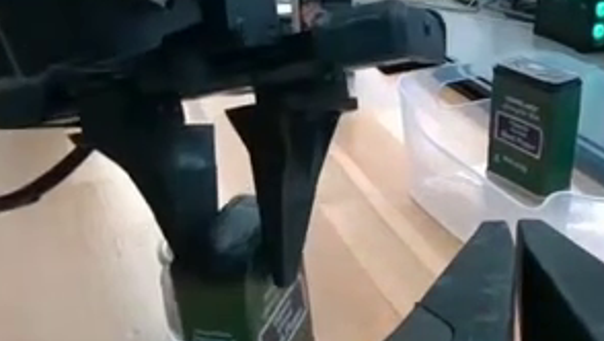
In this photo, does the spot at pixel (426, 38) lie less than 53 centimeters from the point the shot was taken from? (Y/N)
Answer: Y
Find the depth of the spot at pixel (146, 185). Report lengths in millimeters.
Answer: 275 millimeters
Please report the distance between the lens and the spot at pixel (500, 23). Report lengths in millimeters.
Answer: 3832 millimeters
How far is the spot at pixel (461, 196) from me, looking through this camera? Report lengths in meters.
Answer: 0.394 meters
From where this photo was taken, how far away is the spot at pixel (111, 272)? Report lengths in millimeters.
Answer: 404 millimeters
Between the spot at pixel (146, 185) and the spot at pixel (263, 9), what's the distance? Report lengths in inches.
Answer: 3.2 inches
